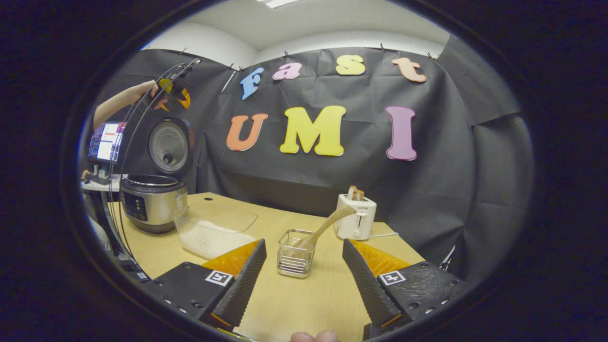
Can you tell me whether the spot at (251,196) or the spot at (354,99) is closer to the camera?
the spot at (354,99)
What is the true 3D distance from the spot at (188,92) to the spot at (251,196)? (in meters)
around 1.183 metres
The spot at (289,149) is how far from the camera? (in meters)
around 0.849 metres
Estimate the distance from the camera to the spot at (198,107). (in meters)
around 0.927 metres
